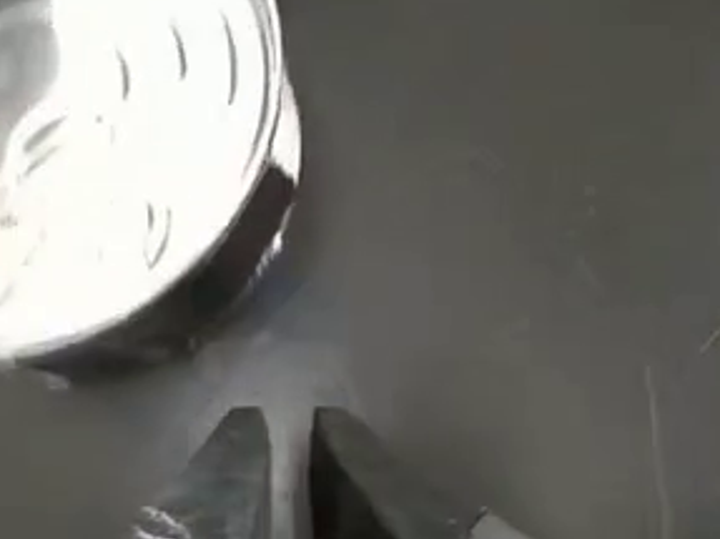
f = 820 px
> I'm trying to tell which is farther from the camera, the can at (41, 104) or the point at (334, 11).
The point at (334, 11) sits farther back.
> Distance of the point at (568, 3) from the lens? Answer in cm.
Roughly 16.1 centimeters.
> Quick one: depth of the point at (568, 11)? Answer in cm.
Looks like 16.1 centimeters.
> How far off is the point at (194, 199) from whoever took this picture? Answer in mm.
Depth: 115 millimeters.
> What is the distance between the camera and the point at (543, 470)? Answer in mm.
It's about 137 millimeters away.
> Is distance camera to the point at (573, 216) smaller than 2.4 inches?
No.
